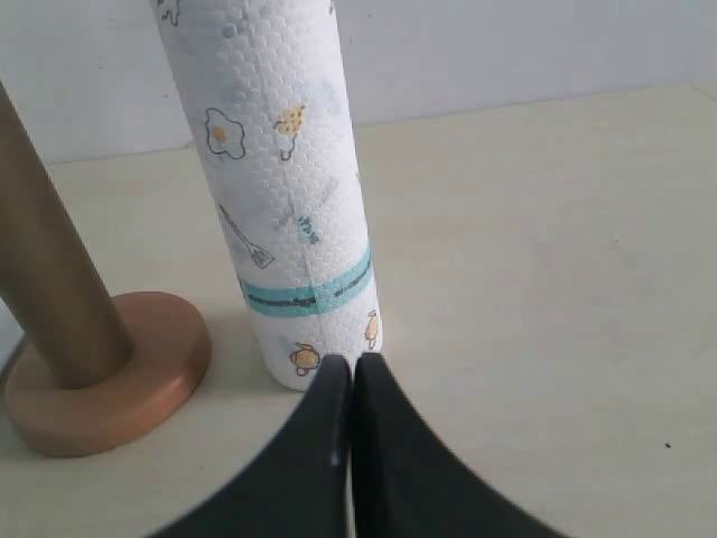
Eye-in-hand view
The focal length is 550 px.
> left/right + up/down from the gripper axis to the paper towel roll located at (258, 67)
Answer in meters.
left: 0.040 meters / up: 0.060 meters
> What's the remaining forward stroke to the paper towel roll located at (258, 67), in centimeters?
14.7 centimeters
